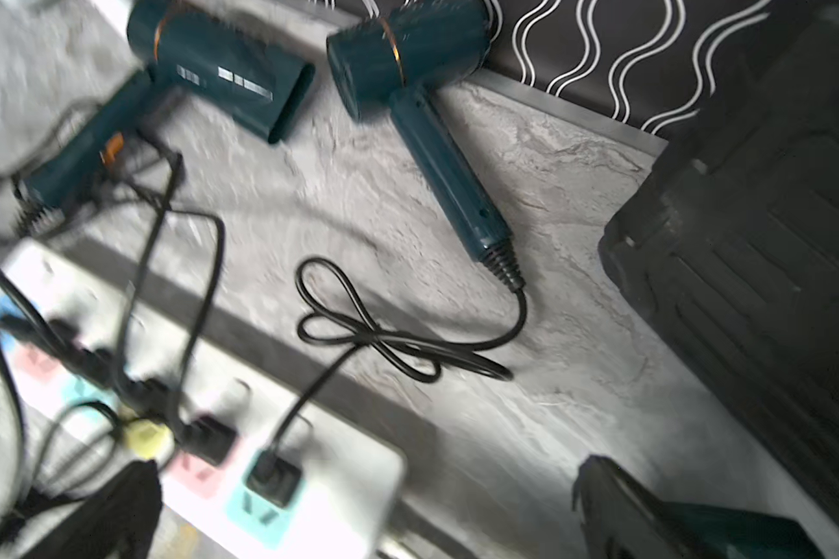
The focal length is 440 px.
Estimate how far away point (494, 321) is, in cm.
28.2
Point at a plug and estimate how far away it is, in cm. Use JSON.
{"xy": [274, 477], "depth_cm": 22.0}
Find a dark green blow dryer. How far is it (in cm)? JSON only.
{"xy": [400, 56], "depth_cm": 31.1}
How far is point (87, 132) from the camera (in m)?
0.332
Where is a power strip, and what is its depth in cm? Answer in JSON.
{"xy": [309, 545], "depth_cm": 21.7}
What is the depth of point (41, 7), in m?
0.471
